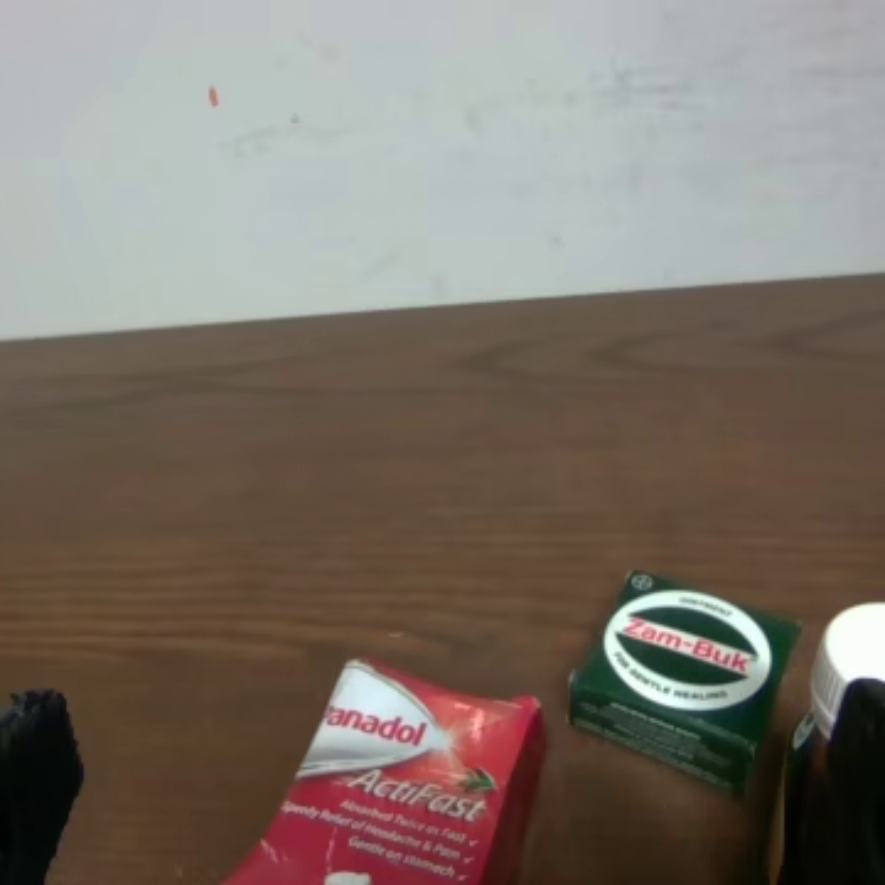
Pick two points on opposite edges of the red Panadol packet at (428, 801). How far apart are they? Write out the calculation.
Real size: about 6.8 cm
Edges: (298, 774), (522, 821)
Size in the image = sqrt((522 - 298)^2 + (821 - 774)^2) = 229 px
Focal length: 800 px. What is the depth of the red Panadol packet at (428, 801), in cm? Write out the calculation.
Distance = focal length * real size / size in the image = 800 * 6.8 / 229 = 23.8 cm
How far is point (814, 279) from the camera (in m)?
0.588
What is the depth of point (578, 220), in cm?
58.2
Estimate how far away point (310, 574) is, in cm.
37.2
